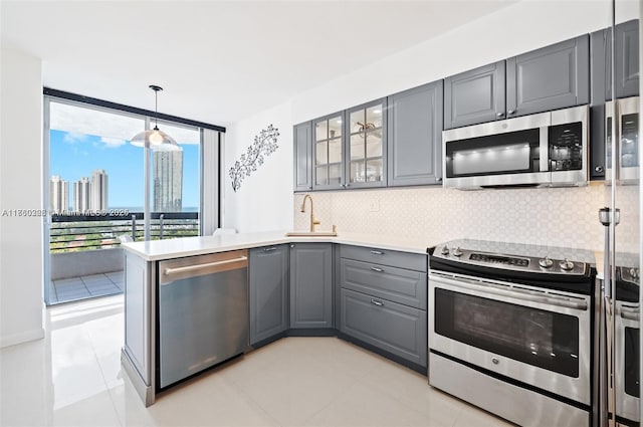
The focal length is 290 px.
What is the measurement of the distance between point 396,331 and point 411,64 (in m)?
2.25

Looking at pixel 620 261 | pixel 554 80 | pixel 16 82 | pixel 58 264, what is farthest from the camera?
pixel 58 264

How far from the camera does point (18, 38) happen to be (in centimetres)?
246

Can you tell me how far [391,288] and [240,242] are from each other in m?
1.27

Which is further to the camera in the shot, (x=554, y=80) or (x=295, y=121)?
(x=295, y=121)

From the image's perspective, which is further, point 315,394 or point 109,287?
point 109,287

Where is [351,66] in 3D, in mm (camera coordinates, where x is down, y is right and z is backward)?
(-1482, 299, -2953)

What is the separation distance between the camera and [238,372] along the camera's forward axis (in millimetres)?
2225

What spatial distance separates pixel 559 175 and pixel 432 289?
104cm

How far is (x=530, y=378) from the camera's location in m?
1.62

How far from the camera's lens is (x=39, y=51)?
2.65 meters

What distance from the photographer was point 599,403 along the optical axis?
1440mm

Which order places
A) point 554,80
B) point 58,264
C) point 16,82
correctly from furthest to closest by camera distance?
1. point 58,264
2. point 16,82
3. point 554,80

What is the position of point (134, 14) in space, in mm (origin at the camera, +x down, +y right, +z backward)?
(-1466, -1381, -2154)

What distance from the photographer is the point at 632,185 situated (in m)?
0.55

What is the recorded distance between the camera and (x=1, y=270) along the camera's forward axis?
105 inches

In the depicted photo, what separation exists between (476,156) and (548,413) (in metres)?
1.57

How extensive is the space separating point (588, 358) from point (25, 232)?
172 inches

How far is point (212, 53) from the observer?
2.71 meters

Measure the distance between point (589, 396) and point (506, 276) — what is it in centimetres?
65

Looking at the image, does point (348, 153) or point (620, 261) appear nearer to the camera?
point (620, 261)

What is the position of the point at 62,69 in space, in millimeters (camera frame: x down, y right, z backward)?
(-1477, -2660, -3006)

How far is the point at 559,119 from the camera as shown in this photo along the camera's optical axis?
69.1 inches
